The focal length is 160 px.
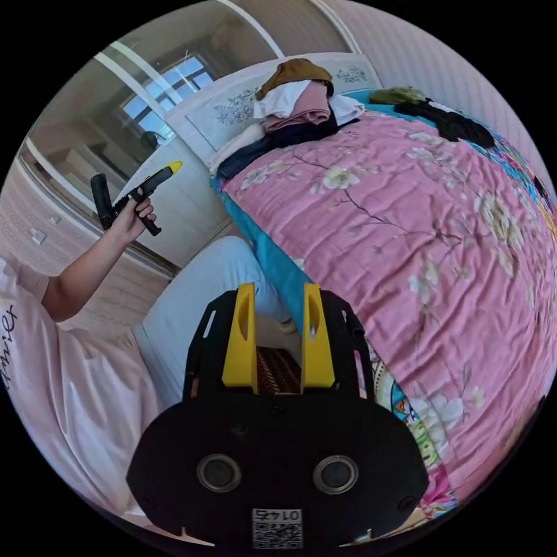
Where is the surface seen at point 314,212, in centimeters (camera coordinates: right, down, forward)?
(8.6, -18.4, 38.0)

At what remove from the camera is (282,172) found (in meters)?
0.52

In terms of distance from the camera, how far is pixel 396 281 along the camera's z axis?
0.24 metres

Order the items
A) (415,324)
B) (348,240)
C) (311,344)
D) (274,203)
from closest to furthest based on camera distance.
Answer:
(311,344) → (415,324) → (348,240) → (274,203)

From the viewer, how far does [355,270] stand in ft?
0.94

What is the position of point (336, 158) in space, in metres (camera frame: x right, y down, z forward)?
(0.193, -0.430, 0.437)

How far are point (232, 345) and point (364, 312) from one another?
9.84 inches

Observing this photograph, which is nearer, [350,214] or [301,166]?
[350,214]

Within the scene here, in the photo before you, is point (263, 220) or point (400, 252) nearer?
point (400, 252)

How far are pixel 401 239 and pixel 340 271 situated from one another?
144 millimetres

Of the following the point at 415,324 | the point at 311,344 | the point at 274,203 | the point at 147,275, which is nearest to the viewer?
the point at 311,344

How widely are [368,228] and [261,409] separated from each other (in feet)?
1.18

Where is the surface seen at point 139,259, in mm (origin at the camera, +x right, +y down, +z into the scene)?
(-1280, -244, 1159)

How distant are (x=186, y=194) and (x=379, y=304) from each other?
1.57m

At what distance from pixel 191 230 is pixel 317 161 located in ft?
4.59

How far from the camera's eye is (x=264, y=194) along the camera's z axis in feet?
1.64

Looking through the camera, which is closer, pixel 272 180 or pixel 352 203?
pixel 352 203

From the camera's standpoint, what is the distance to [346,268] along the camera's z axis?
296 mm

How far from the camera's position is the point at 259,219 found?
469 mm

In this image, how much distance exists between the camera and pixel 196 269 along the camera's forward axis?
0.44m

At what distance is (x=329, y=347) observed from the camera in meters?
0.07

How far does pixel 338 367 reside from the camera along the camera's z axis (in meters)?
0.06

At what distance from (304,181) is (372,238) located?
0.29 m
